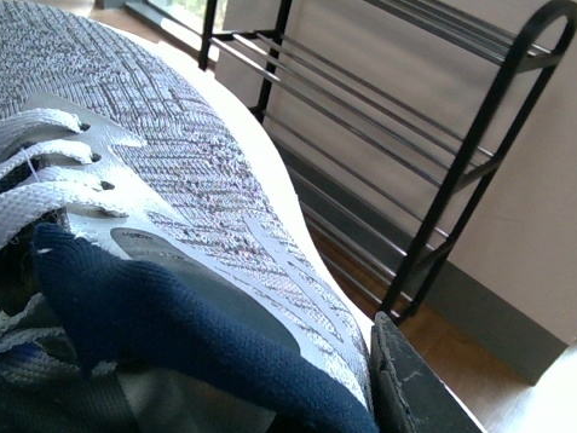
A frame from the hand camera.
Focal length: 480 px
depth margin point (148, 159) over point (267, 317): 4.6 cm
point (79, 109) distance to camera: 13.7 cm
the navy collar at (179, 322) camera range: 6.7 cm
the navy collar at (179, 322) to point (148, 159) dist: 6.9 cm
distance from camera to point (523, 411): 79.1 cm
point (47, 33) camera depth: 16.1 cm
